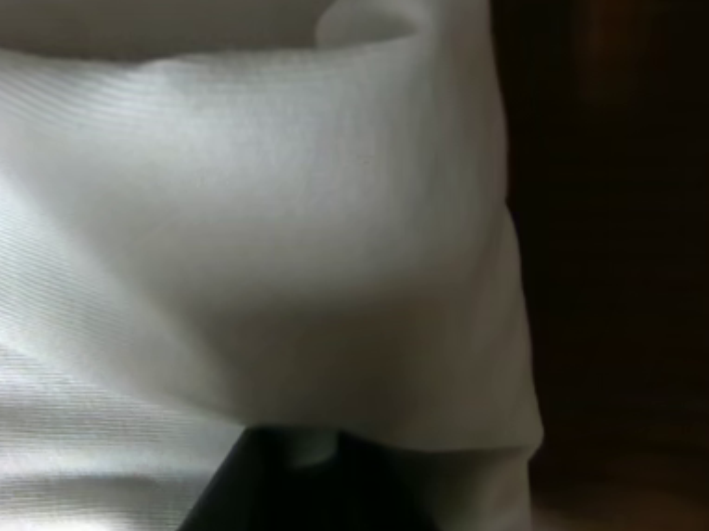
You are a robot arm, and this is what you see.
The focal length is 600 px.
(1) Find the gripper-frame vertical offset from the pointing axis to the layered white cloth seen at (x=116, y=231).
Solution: 3.5 centimeters up
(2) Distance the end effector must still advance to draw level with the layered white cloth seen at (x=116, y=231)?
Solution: 1.3 centimeters
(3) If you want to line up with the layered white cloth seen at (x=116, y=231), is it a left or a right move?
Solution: left
